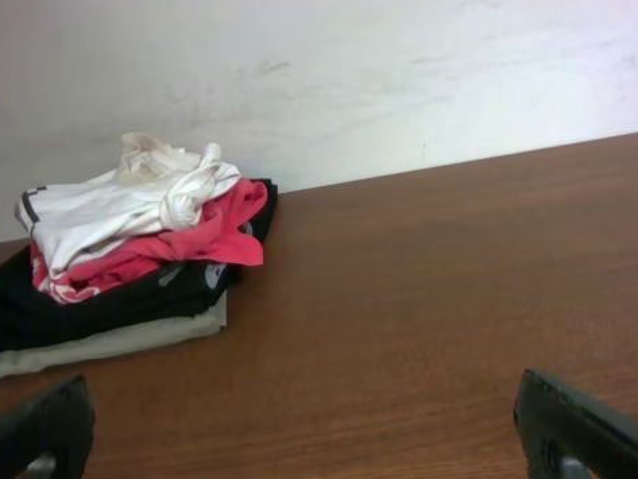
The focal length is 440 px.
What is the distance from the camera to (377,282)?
0.414 meters

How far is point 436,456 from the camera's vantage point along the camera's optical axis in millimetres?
258

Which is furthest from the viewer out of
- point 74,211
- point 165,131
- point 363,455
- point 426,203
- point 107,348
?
point 165,131

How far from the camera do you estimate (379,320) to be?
1.209 ft

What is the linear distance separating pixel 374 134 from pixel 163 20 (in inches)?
11.74

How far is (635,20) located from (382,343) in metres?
0.523

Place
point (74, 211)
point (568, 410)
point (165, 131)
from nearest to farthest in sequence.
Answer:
point (568, 410) → point (74, 211) → point (165, 131)

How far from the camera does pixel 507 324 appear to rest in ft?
1.118

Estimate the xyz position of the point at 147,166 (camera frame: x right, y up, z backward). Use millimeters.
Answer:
(-188, 80, -476)

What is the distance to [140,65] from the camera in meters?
0.543

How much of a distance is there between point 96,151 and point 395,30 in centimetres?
42.7

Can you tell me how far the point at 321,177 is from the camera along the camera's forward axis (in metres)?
0.623

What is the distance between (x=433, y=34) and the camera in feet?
1.766

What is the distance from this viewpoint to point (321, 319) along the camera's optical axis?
0.382 meters

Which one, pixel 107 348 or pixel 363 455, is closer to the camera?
pixel 363 455

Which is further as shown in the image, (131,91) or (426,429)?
(131,91)

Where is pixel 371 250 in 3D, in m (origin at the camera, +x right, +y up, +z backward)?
(0.055, -0.011, -0.464)

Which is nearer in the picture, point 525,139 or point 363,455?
point 363,455

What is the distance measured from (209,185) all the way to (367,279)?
0.572 feet

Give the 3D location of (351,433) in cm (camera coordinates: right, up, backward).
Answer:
(2.1, -12.5, -28.0)

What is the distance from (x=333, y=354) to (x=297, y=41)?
0.387 meters

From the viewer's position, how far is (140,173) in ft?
1.542

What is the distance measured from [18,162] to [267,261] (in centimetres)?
40.5
